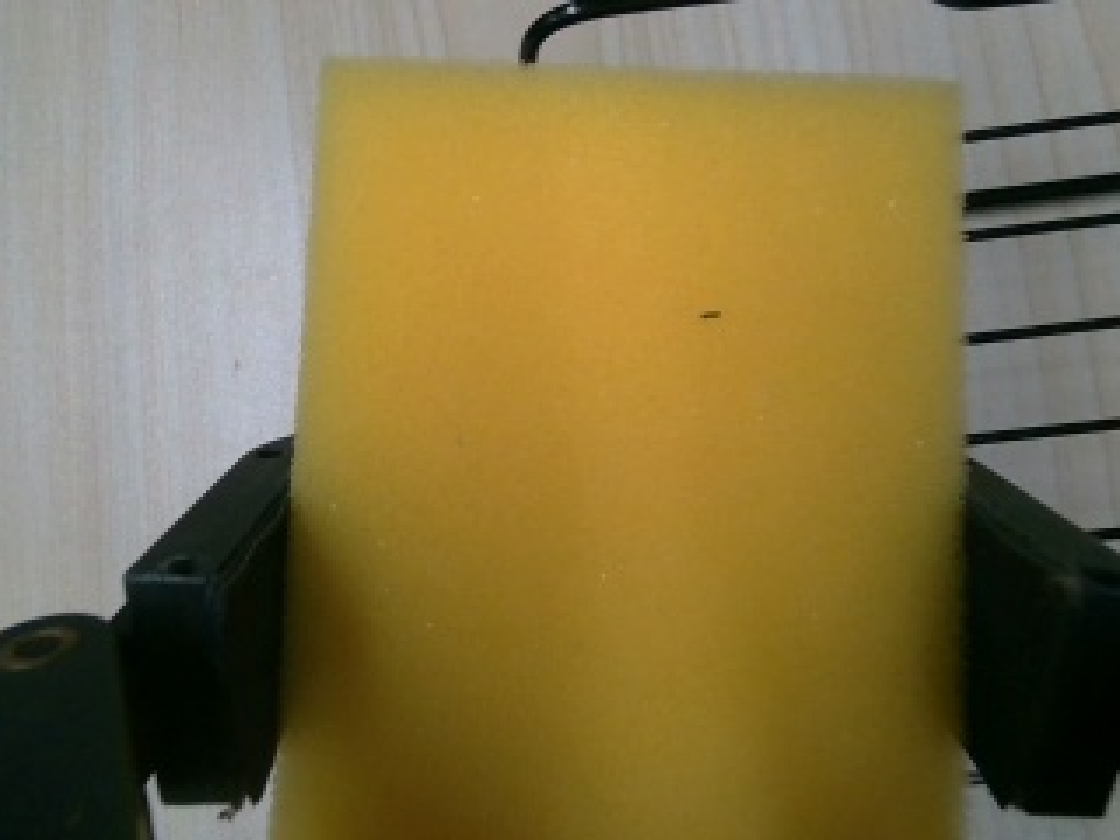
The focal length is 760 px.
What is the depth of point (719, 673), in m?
0.065
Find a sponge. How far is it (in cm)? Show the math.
Pixel: (624, 435)
Edge pixels: (295, 451), (960, 451)
Size in the image = 960 - 295 = 665 px
Actual size ~ 6.0 cm
Distance = focal length * actual size / size in the image = 760 * 6.0 / 665 = 6.9 cm
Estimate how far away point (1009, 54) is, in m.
0.169
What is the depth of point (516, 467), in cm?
6.5
